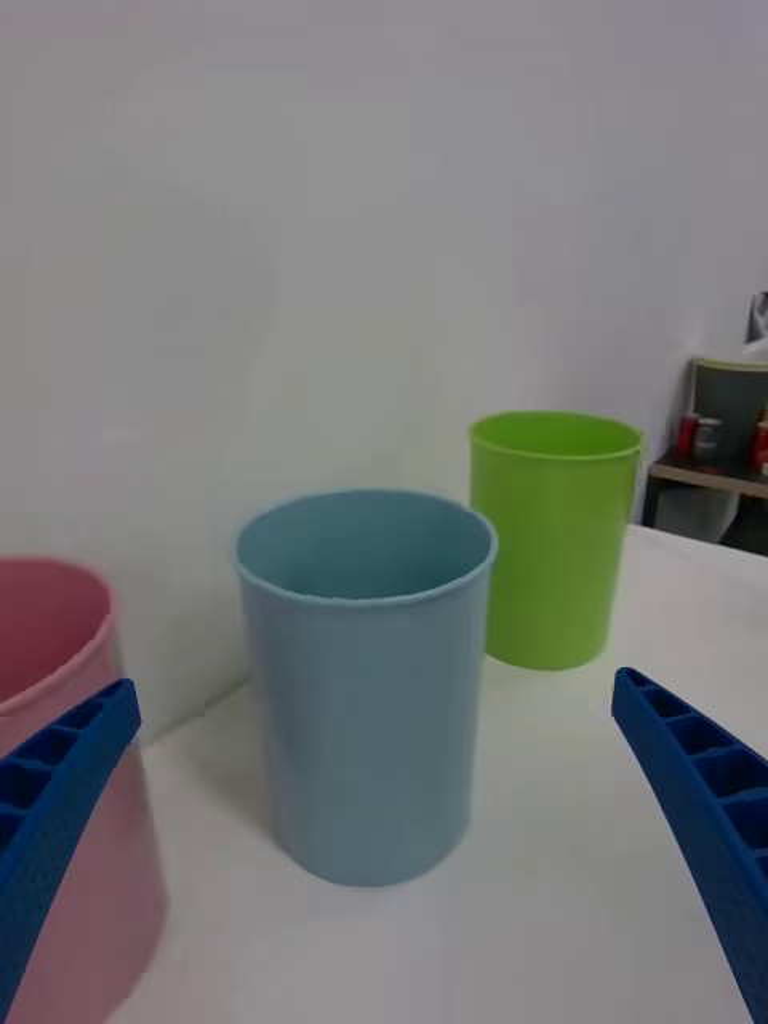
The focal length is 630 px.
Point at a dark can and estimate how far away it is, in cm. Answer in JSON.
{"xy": [708, 432], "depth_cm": 154.9}
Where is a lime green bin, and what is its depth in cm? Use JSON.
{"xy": [560, 506], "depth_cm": 55.4}
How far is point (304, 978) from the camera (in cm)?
36.6
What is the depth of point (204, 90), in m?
0.442
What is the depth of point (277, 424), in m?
0.571
